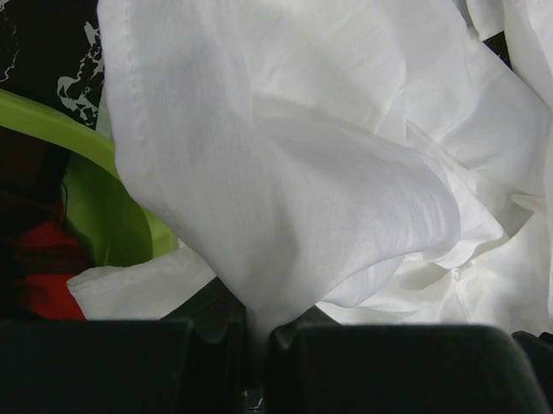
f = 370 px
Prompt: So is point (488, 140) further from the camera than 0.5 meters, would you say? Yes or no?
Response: no

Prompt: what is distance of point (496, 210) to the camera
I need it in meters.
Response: about 0.357 meters

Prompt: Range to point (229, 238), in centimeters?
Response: about 11.9 centimeters

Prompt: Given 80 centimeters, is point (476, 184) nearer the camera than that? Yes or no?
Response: yes

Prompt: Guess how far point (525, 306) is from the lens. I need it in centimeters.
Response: about 40.8 centimeters

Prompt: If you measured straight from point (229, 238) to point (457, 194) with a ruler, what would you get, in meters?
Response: about 0.229 meters

